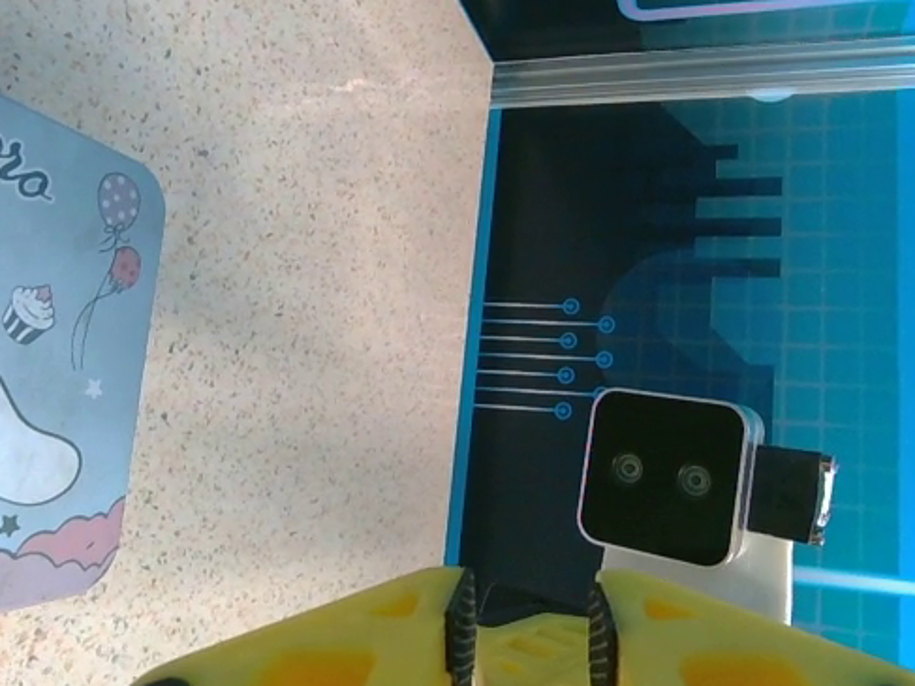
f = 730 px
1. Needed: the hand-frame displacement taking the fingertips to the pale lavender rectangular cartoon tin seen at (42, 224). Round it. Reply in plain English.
5 in to the left, 0 in up and 4 in forward from the fingertips.
